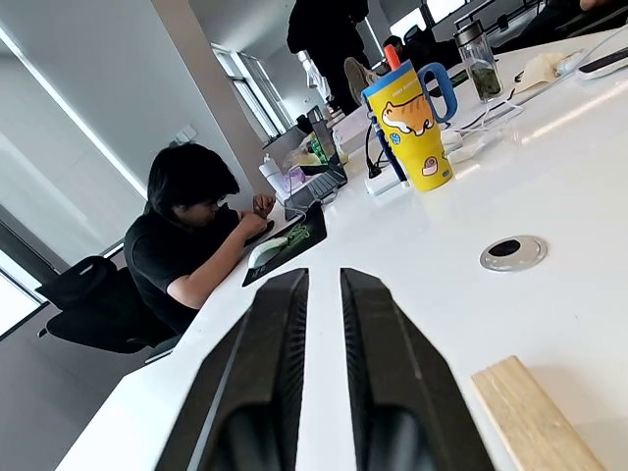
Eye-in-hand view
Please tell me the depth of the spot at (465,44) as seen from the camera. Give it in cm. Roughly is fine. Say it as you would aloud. seventy-two centimetres
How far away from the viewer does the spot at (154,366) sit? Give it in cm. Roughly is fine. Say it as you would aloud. sixty-one centimetres
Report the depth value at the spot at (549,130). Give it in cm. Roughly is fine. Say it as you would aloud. forty-seven centimetres
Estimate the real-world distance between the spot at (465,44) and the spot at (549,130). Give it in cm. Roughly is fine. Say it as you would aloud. forty-one centimetres
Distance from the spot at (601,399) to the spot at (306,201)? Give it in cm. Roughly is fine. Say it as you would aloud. eighty-eight centimetres
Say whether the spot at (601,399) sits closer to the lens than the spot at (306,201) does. yes
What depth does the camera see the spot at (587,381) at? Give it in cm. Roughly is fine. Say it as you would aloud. eighteen centimetres
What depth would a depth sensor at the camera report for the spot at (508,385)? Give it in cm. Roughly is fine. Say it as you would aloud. nineteen centimetres
